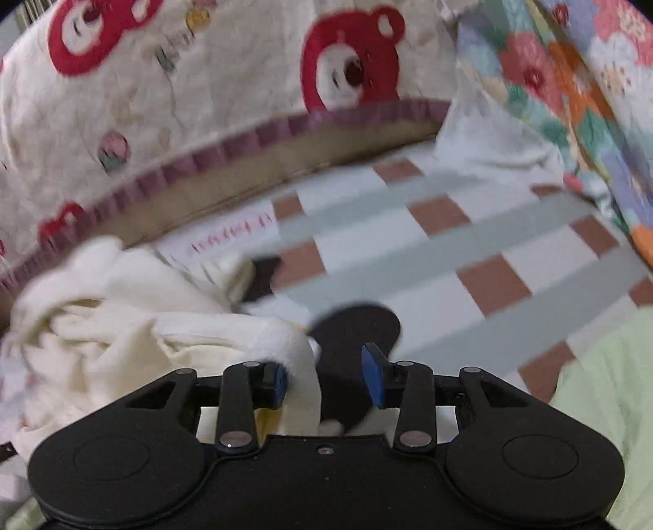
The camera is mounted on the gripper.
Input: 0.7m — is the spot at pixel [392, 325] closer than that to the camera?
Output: yes
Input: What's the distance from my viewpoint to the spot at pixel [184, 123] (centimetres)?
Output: The depth is 40.5cm.
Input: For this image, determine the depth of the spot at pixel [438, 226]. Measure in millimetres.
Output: Depth: 364mm.
